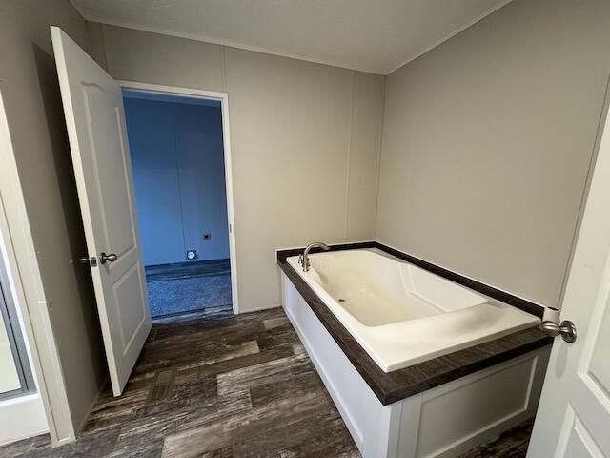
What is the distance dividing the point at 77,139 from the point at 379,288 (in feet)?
7.59

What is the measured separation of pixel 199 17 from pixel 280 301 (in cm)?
231

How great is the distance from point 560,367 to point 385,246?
1831 millimetres

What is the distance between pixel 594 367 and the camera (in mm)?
576

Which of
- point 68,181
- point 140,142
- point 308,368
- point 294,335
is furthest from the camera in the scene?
point 140,142

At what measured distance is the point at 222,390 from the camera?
4.90ft

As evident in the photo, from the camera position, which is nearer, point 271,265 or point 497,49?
point 497,49

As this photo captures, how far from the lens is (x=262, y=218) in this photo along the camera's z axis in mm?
2197

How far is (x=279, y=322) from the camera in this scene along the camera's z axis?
2203mm

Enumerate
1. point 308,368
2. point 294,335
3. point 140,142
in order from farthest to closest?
point 140,142 > point 294,335 > point 308,368

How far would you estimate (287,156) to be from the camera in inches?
84.8

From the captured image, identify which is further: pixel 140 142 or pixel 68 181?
pixel 140 142

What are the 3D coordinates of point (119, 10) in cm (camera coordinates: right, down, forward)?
(-113, -134, 147)

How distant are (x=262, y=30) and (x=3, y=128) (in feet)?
4.93

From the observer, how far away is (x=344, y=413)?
50.5 inches

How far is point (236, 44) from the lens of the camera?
1839 millimetres

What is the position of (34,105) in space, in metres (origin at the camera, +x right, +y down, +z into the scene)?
(-1.21, -0.55, 1.08)

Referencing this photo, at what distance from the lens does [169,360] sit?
5.72 ft

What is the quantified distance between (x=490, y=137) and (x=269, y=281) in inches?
79.7

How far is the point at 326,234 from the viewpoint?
244 cm

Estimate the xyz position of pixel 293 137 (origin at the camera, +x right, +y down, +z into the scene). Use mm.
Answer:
(-106, -808, 2143)

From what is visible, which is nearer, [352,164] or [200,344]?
[200,344]

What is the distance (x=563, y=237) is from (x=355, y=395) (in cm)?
129
